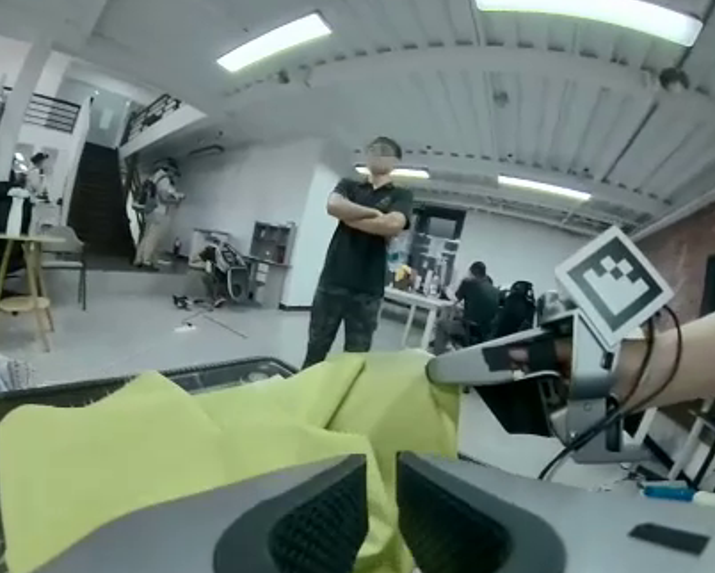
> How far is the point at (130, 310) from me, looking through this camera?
229.4 cm.
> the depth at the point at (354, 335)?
133.3 cm.
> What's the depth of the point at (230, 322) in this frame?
276.8 cm.
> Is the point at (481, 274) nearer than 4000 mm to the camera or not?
Yep.
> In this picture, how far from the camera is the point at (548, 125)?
222.0 cm.
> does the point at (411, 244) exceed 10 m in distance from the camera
Nope.
